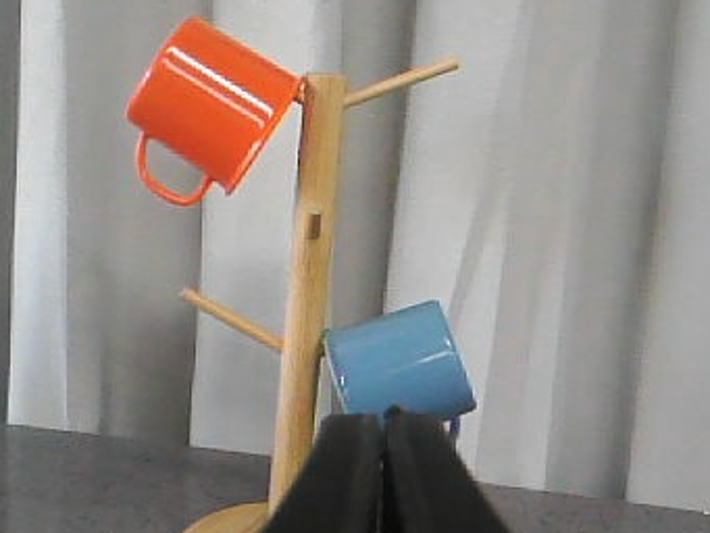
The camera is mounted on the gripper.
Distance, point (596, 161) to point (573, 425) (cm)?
approx. 18.9 centimetres

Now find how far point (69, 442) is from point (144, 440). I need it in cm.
approx. 5.3 centimetres

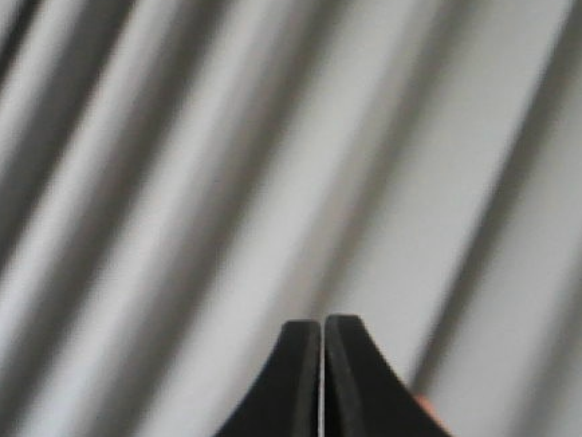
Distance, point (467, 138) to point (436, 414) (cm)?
approx. 32.2 centimetres

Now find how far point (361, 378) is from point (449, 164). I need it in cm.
approx. 69.5 centimetres

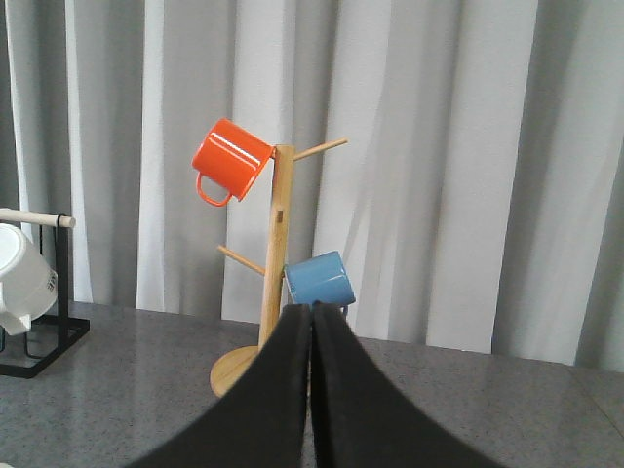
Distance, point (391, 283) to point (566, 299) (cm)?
approx. 24.3 centimetres

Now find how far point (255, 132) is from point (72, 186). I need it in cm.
approx. 30.0 centimetres

